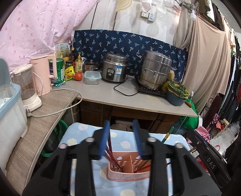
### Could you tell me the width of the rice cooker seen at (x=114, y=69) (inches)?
8.9 inches.

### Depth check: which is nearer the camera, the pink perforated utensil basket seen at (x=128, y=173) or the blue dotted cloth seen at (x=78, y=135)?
The pink perforated utensil basket.

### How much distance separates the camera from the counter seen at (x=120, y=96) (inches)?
26.6 inches.

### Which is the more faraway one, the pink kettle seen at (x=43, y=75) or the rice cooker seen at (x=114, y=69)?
The rice cooker.

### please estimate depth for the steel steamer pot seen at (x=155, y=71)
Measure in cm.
69.4 centimeters.

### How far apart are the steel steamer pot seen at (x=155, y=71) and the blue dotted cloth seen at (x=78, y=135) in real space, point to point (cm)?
69.6 centimeters.

